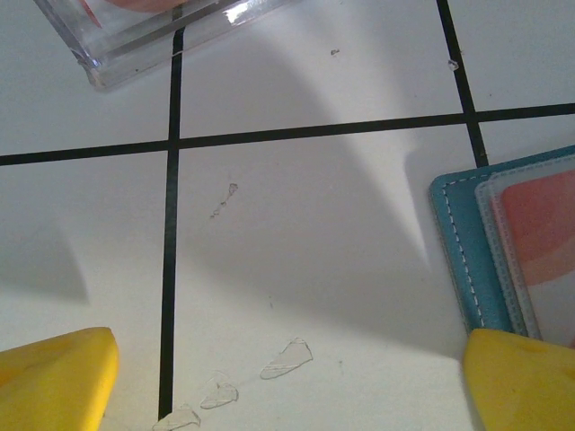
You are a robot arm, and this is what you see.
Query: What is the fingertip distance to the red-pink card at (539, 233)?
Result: 2.9 inches
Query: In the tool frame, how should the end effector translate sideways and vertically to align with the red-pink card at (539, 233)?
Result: 2.6 inches right; 1.0 inches up
